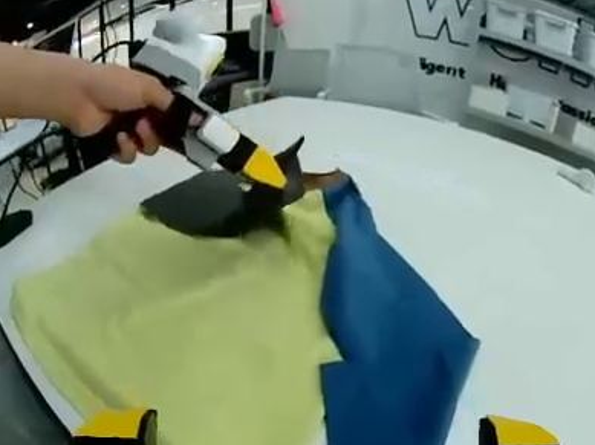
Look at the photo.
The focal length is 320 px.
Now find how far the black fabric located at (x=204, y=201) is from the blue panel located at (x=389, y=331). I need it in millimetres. About 301 mm
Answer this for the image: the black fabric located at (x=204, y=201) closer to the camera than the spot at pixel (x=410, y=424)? No
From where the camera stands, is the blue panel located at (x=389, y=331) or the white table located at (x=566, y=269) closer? The blue panel
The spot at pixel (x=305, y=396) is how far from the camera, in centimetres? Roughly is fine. About 20 cm
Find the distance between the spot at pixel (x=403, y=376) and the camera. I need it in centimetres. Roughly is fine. About 21 cm
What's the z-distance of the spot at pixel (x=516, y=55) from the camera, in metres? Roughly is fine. About 1.88 m
